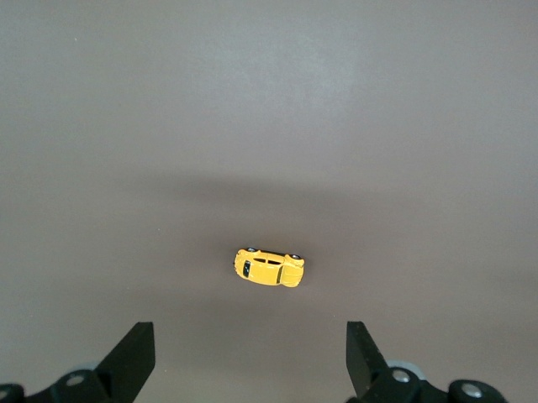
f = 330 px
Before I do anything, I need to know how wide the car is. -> Something like 4.8 centimetres.
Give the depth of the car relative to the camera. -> It's about 47.5 centimetres away.
